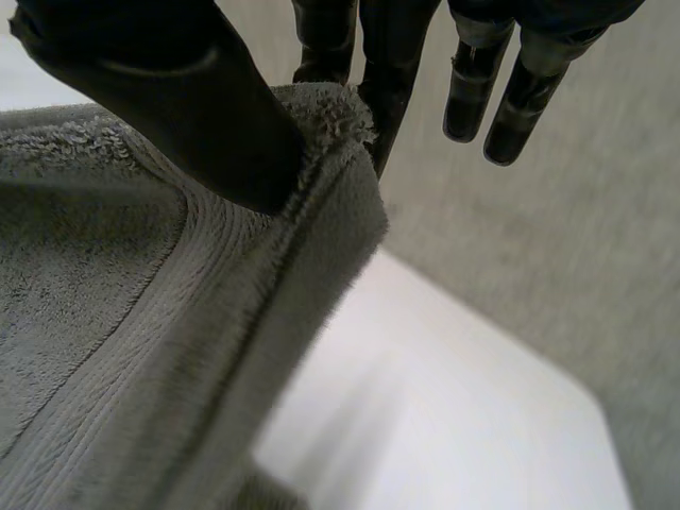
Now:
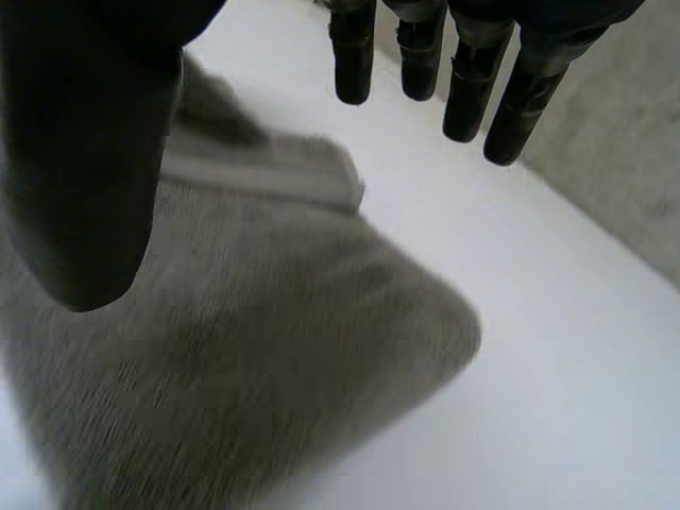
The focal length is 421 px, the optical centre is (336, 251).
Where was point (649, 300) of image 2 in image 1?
[387, 283]
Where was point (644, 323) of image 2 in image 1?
[377, 303]
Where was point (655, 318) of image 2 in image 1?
[388, 297]
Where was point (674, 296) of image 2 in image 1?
[410, 278]
